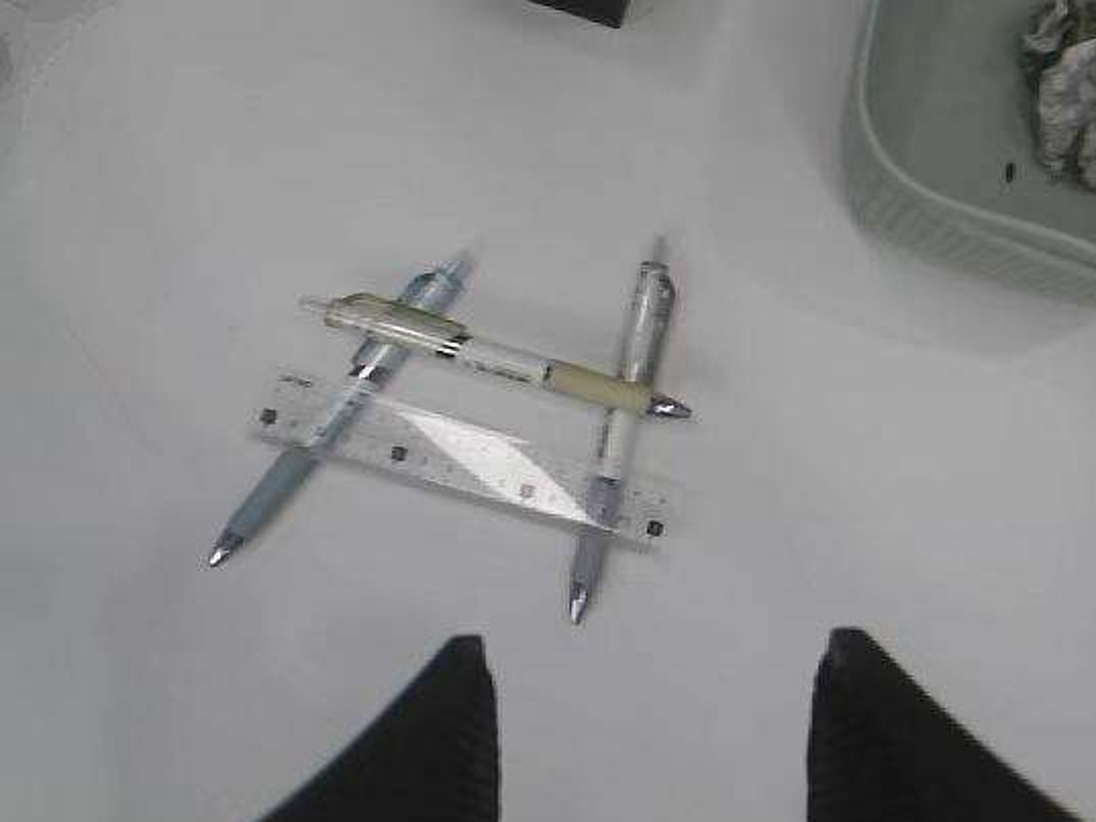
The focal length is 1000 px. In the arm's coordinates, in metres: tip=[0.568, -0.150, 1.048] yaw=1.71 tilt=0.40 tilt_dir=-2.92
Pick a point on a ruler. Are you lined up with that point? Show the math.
Ruler: pixel (411, 443)
Where the gripper would land: (659, 496)
Error right in the picture ≈ -0.095 m
Error up in the picture ≈ 0.020 m
Picture right, in the arm's axes = (cos(yaw), sin(yaw)) = (cos(1.71), sin(1.71)) = (-0.139, 0.990)
Picture up, in the arm's axes = (-sin(yaw), cos(yaw)) = (-0.990, -0.139)
Move = error right * picture right + error up * picture up = -0.095 * (-0.139, 0.990) + 0.020 * (-0.990, -0.139) = (-0.007, -0.097) m
Target = tip + move = (0.568, -0.150) + (-0.007, -0.097) = (0.561, -0.247) m
Length of the move = sqrt((-0.007)^2 + (-0.097)^2) = 0.097 m
Lined up (within 0.02 m)? 0.097 >= 0.02, so no
